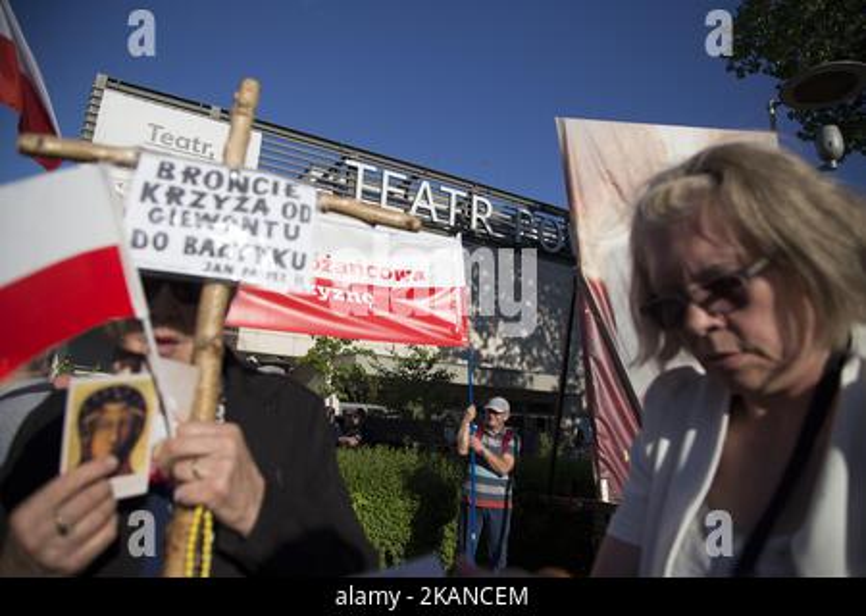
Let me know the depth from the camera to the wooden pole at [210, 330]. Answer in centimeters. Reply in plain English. Seen from the camera, the wooden pole at [210, 330] lies at a depth of 80.1 cm.
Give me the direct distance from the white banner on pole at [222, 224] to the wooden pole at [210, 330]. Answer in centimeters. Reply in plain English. The distance of the white banner on pole at [222, 224] from the wooden pole at [210, 330] is about 13.5 cm.
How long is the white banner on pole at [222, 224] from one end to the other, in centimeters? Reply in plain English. The actual length of the white banner on pole at [222, 224] is close to 24.0 cm.
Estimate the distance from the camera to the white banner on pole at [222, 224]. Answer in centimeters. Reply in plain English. Looking through the camera, the white banner on pole at [222, 224] is about 82.7 cm away.
